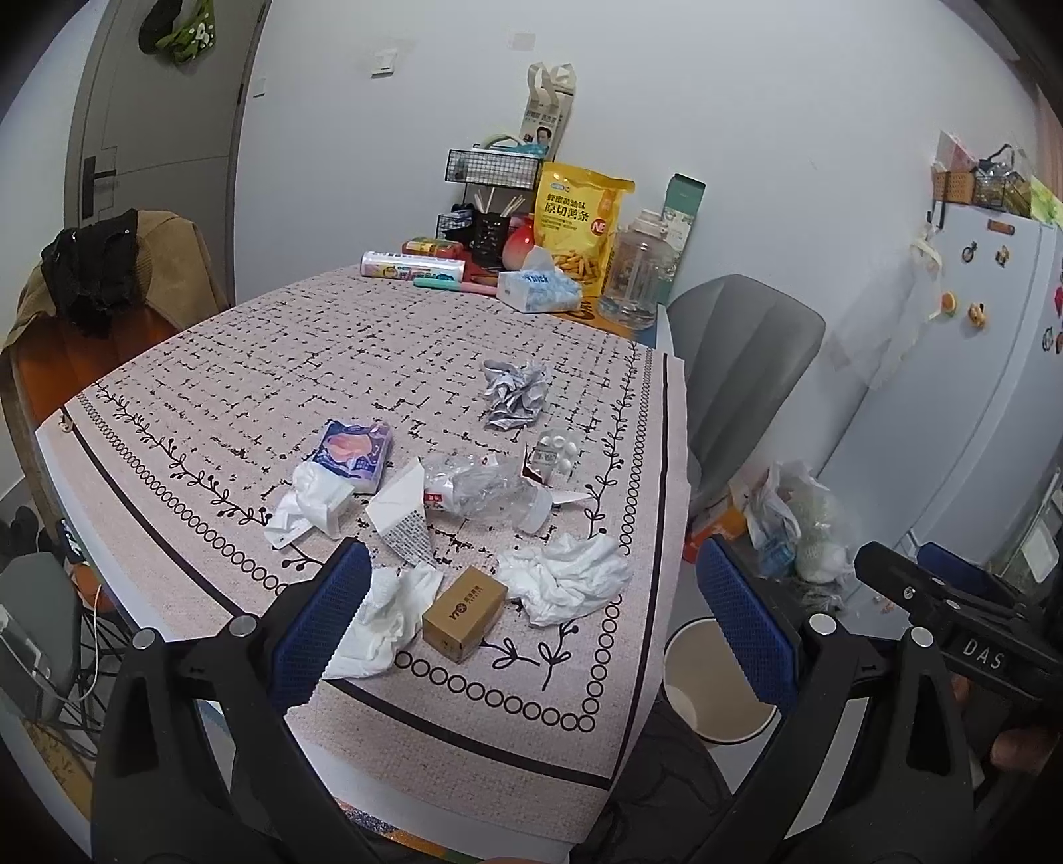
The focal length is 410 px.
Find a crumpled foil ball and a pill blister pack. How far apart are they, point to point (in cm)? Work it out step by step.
Crumpled foil ball: pixel (515, 393), depth ≈ 38.7 cm
Pill blister pack: pixel (559, 452), depth ≈ 34.3 cm
Gap in the image plane ≈ 6.6 cm
Depth gap = 38.7 - 34.3 = 4.4 cm
Distance = sqrt(gap in the image plane^2 + depth gap^2) = sqrt(6.6^2 + 4.4^2) = 7.9 cm
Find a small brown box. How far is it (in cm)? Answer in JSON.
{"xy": [464, 622], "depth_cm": 19.2}
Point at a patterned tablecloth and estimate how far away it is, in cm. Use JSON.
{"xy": [412, 718], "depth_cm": 16.6}
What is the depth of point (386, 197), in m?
1.169
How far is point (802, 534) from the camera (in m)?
0.895
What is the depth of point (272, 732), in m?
0.039
